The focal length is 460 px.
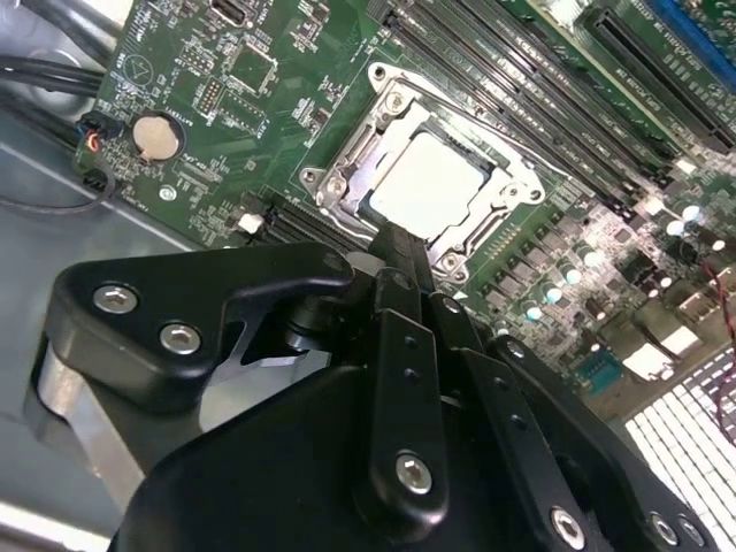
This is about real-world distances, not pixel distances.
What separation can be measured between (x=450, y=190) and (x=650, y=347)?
0.136 meters

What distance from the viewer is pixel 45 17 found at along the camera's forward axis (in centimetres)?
20.1

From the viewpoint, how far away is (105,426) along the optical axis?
2.60 inches

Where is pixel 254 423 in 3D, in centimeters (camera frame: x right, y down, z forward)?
(-1.6, 2.2, 6.7)

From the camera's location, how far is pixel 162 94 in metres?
0.202

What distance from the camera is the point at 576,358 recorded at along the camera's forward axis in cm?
27.8

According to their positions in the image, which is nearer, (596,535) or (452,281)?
(596,535)

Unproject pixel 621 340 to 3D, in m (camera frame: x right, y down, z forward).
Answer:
(0.141, 0.037, 0.249)

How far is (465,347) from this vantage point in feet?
0.356

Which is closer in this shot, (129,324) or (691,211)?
(129,324)

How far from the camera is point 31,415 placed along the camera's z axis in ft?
0.260

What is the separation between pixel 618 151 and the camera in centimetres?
21.0

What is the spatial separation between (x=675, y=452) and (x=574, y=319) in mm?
81

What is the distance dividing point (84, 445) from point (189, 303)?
0.089ft

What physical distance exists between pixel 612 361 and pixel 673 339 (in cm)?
4.1

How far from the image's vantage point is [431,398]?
80 millimetres

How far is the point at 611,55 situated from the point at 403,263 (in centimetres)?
14.2

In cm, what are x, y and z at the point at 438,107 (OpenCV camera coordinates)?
(3.2, -7.4, 20.2)

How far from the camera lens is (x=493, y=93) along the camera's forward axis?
200 millimetres

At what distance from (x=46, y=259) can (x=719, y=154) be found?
0.301 metres

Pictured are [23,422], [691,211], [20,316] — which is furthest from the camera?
[691,211]

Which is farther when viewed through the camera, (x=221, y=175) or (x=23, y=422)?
(x=221, y=175)

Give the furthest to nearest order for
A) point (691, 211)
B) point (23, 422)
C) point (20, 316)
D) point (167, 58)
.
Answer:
point (691, 211)
point (167, 58)
point (20, 316)
point (23, 422)
